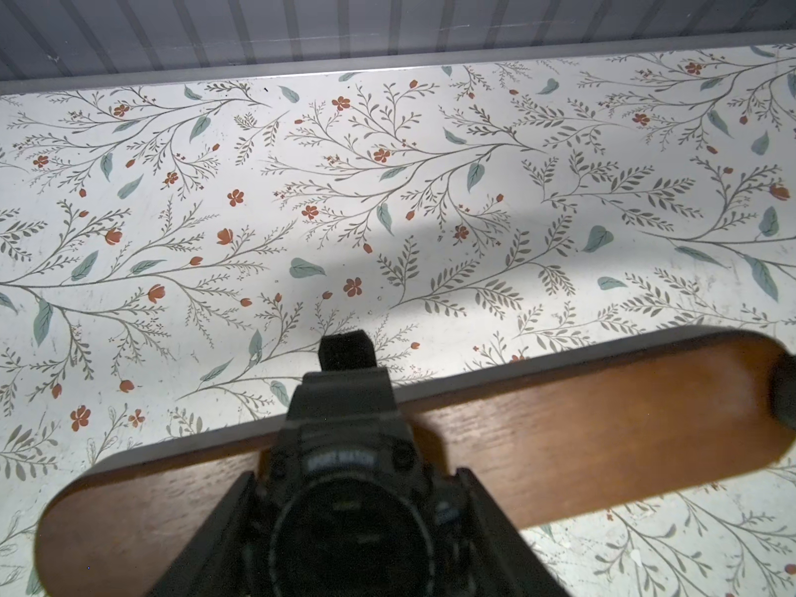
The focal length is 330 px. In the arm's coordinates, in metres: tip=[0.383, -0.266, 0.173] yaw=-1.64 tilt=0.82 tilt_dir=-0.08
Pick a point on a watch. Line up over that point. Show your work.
Watch: at (346, 454)
Going straight down, the gripper lands at: (349, 487)
Error right in the image ≈ -0.001 m
Error up in the image ≈ 0.010 m
Image right, in the arm's axes = (cos(yaw), sin(yaw)) = (cos(-1.64), sin(-1.64)) = (-0.069, -0.998)
Image up, in the arm's axes = (-sin(yaw), cos(yaw)) = (0.998, -0.069)
Move = error right × image right + error up × image up = -0.001 × (-0.069, -0.998) + 0.010 × (0.998, -0.069) = (0.010, 0.000) m
New position = tip + move = (0.383, -0.266) + (0.010, 0.000) = (0.393, -0.266) m
Length of the move = √(0.010² + 0.000²) = 0.010 m
Lined up to begin with (within 0.02 m)? 0.010 < 0.02, so yes
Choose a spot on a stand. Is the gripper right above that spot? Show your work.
Stand: at (596, 429)
Going straight down, the gripper lands at: (349, 487)
Error right in the image ≈ 0.074 m
Error up in the image ≈ 0.014 m
Image right, in the arm's axes = (cos(yaw), sin(yaw)) = (cos(-1.64), sin(-1.64)) = (-0.069, -0.998)
Image up, in the arm's axes = (-sin(yaw), cos(yaw)) = (0.998, -0.069)
Move = error right × image right + error up × image up = 0.074 × (-0.069, -0.998) + 0.014 × (0.998, -0.069) = (0.009, -0.075) m
New position = tip + move = (0.383, -0.266) + (0.009, -0.075) = (0.392, -0.341) m
Length of the move = √(0.009² + (-0.075)²) = 0.076 m
Lined up (within 0.02 m)? 0.076 ≥ 0.02, so no
